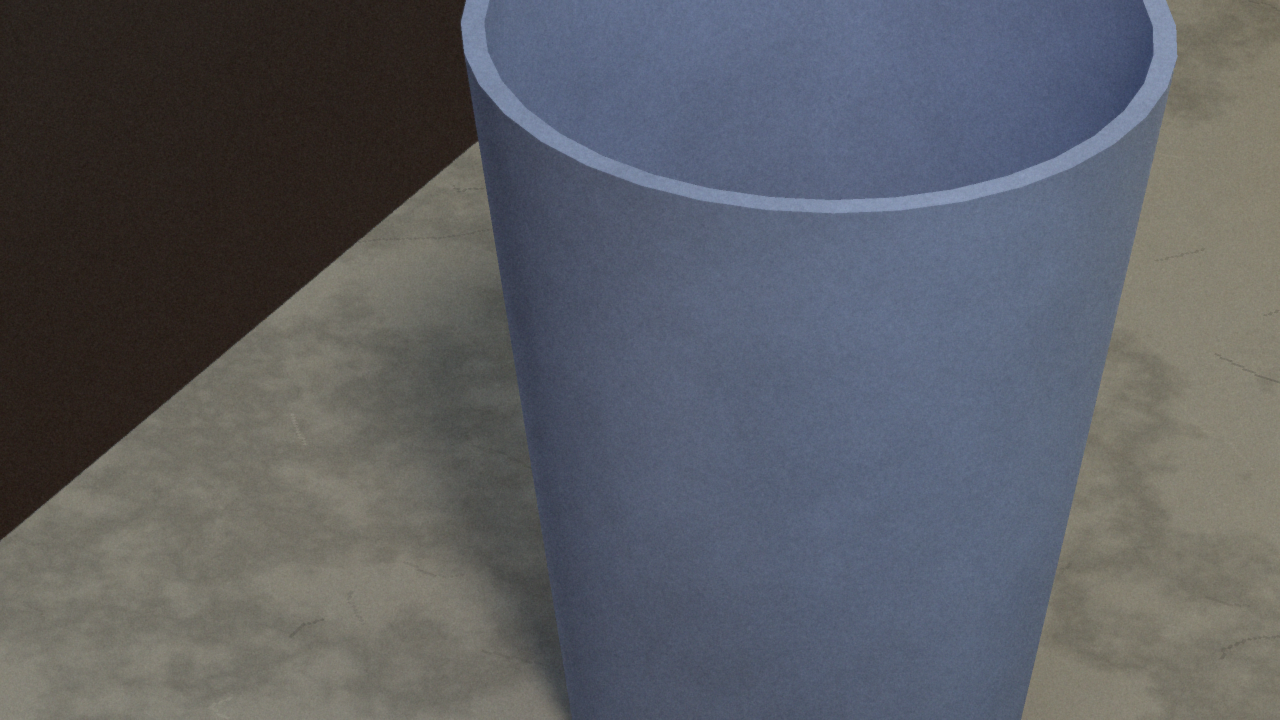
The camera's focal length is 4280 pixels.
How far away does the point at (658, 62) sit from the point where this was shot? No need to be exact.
59 centimetres

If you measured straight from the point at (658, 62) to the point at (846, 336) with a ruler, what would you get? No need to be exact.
8 centimetres

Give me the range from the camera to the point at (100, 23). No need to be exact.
105 centimetres

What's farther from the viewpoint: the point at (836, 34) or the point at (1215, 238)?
The point at (1215, 238)

